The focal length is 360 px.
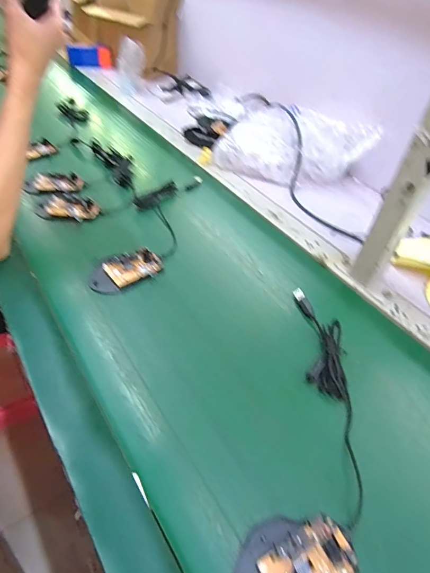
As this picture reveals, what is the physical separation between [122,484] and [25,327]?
23.0cm

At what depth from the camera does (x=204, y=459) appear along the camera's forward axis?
1.199ft

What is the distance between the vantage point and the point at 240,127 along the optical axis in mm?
753

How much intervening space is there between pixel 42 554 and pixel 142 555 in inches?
32.26

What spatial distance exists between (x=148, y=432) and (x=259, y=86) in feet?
2.898

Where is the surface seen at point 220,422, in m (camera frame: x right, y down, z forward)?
(0.006, 0.151, 0.396)

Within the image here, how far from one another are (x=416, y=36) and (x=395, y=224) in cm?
44.1

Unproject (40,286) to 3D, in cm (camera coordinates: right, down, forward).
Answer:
(-24.4, 0.0, 49.9)

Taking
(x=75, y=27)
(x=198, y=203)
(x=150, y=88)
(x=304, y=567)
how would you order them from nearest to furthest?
(x=304, y=567) → (x=198, y=203) → (x=150, y=88) → (x=75, y=27)

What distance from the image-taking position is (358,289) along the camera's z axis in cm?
55.1

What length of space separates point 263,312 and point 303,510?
0.245m

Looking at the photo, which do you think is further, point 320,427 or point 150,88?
point 150,88

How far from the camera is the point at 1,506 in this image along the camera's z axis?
0.953 m

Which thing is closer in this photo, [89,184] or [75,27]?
[89,184]

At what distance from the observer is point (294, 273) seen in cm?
56.6

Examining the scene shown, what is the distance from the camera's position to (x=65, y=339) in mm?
440

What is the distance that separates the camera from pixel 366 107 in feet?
2.441

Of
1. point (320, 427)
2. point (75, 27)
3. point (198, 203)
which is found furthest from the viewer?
point (75, 27)

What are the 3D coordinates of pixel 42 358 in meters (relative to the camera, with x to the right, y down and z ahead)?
(-0.202, 0.084, 0.416)

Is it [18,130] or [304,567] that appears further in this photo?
[18,130]

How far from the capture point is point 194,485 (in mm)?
347

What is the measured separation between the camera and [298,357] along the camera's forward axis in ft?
1.493

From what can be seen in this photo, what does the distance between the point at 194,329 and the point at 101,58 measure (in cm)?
109.1
